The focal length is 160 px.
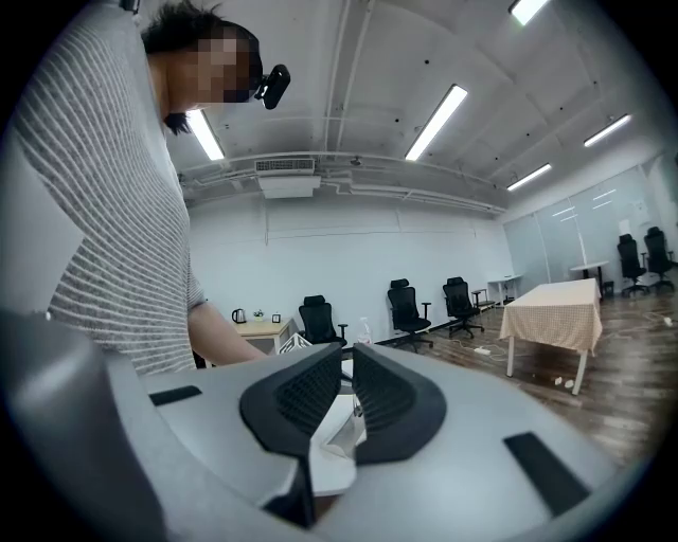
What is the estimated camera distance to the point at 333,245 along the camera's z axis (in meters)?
2.810

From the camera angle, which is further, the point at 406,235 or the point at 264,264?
the point at 406,235

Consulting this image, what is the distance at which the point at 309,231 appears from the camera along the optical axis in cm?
277.3

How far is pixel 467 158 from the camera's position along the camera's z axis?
9.114 feet

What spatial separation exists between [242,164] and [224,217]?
1.012 metres

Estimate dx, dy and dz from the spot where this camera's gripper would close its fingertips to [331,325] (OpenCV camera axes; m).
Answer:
(-0.177, 0.874, 2.266)

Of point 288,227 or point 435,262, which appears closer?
point 288,227

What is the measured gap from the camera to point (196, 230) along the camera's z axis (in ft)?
7.758

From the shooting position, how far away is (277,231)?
266.3 centimetres

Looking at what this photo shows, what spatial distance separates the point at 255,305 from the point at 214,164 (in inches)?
96.07

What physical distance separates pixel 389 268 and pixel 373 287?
0.481 meters

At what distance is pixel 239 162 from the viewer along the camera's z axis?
7.086 feet

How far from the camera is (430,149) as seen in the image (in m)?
2.671

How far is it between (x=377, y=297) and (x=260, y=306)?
2025 mm

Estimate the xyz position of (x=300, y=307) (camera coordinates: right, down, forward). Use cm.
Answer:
(-65.4, 64.6, 236.6)

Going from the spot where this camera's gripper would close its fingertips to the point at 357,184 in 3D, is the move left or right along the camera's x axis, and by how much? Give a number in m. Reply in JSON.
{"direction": "right", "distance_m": 0.246}

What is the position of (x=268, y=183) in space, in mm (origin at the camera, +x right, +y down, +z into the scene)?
(-1145, -1259, 2180)

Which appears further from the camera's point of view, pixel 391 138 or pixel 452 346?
pixel 391 138

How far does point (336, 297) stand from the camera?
2.680 m

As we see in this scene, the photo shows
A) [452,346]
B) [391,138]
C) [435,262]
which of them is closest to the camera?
[452,346]

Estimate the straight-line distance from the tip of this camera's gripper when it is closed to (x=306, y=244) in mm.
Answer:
2728

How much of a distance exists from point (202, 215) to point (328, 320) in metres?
3.066

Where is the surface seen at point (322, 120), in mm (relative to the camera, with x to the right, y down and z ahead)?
(-286, -2035, 1777)

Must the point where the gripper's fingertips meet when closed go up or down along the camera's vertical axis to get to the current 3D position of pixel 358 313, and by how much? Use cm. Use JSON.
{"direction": "down", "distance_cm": 79.1}

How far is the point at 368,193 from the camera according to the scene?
264.3cm

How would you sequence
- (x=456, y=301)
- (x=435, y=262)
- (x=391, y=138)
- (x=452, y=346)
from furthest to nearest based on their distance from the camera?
(x=435, y=262)
(x=456, y=301)
(x=391, y=138)
(x=452, y=346)

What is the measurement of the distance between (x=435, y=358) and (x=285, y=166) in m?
3.438
